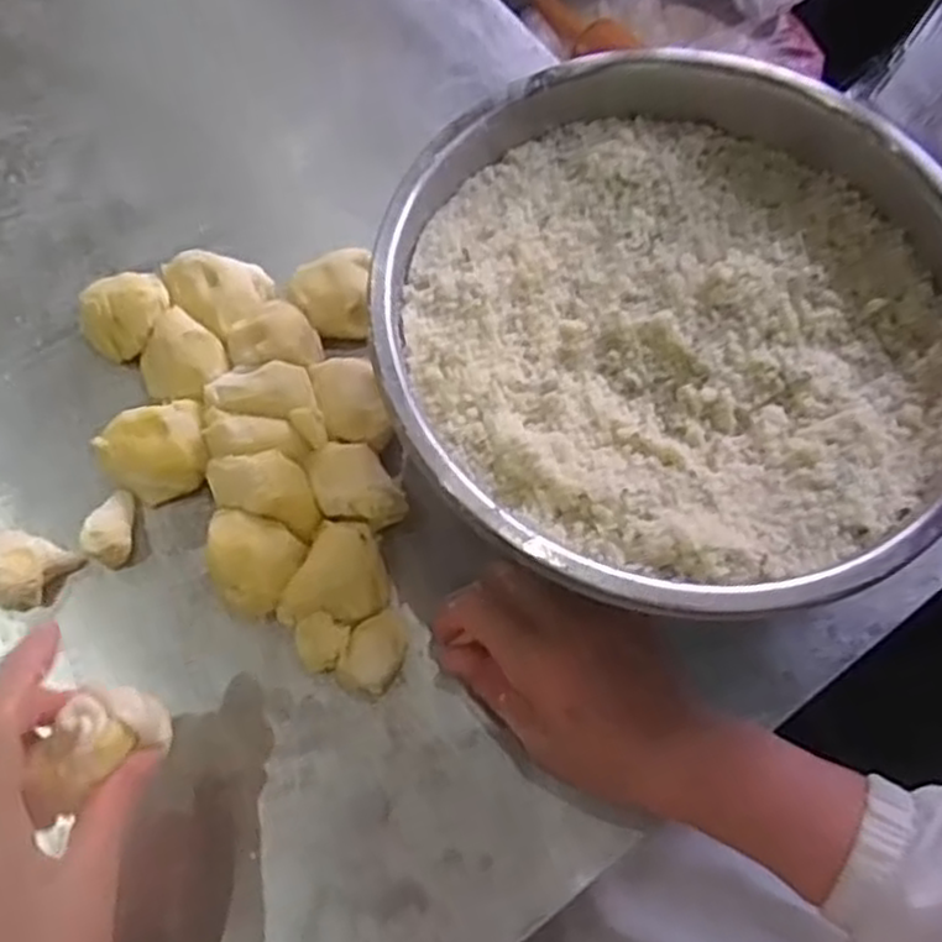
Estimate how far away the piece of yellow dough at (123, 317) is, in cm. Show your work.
Endpoints: (78, 304), (170, 304)
Physical size ≈ 5.2 cm
Size in pixels = 170 − 78 = 92 px
Focal length ≈ 890 px
Distance from the camera = focal length × physical size ÷ size in pixels = 890 × 5.2 ÷ 92 = 50.3 cm
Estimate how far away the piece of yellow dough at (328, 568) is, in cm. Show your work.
Endpoints: (280, 598), (389, 598)
Physical size ≈ 5.4 cm
Size in pixels = 389 − 280 = 109 px
Distance from the camera = focal length × physical size ÷ size in pixels = 890 × 5.4 ÷ 109 = 44.1 cm
